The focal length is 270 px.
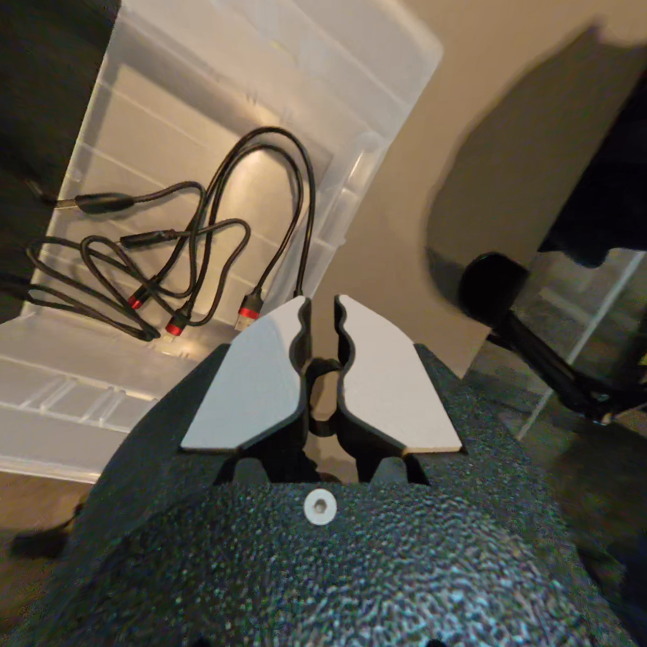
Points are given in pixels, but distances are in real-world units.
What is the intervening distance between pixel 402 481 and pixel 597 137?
14.14 inches

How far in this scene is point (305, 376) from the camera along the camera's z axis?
0.797ft

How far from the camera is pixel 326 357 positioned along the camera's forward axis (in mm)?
243

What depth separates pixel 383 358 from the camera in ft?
0.288

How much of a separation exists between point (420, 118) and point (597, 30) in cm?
16.6

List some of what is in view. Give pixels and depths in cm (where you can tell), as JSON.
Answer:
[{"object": "black cable", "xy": [324, 367]}, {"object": "clear plastic bin", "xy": [367, 87]}, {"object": "bare metal plug", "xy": [246, 315], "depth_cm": 20.1}]

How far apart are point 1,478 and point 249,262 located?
4.644ft

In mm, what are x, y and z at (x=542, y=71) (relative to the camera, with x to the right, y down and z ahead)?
(173, -199, 214)

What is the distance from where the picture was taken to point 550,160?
24.0cm

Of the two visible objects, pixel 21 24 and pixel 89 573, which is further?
pixel 21 24

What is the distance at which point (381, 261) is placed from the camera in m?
0.229

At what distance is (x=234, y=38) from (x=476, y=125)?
0.182 metres

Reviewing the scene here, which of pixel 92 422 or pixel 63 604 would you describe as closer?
pixel 63 604

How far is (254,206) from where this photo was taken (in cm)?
18.9

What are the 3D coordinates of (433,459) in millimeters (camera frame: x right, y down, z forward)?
(25, 30, 60)

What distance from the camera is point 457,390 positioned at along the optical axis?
76 millimetres

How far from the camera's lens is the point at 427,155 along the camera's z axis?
21.1cm

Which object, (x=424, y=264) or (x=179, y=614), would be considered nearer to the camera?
(x=179, y=614)
